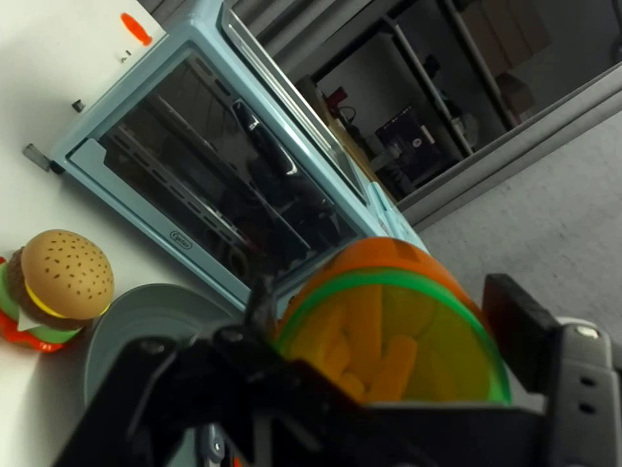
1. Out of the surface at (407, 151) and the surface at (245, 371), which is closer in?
the surface at (245, 371)
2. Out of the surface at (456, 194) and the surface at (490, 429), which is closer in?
the surface at (490, 429)
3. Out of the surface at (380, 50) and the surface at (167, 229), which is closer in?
the surface at (167, 229)
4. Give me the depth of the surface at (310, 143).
approx. 434 millimeters
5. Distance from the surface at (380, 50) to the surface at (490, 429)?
approx. 2589 millimeters
